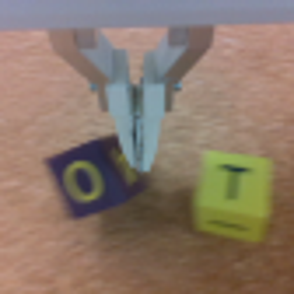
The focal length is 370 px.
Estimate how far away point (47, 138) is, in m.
0.257
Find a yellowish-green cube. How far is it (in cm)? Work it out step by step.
Pixel: (232, 201)
Edges: (227, 237), (240, 154)
Span in pixels = sqrt((240 - 227)**2 + (237 - 154)**2) = 84 px
Actual span ~ 4.5 cm
Distance from the camera = focal length * actual span / span in pixels = 370 * 4.5 / 84 = 19.8 cm
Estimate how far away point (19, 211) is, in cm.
22.8
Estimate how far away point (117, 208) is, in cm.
22.3
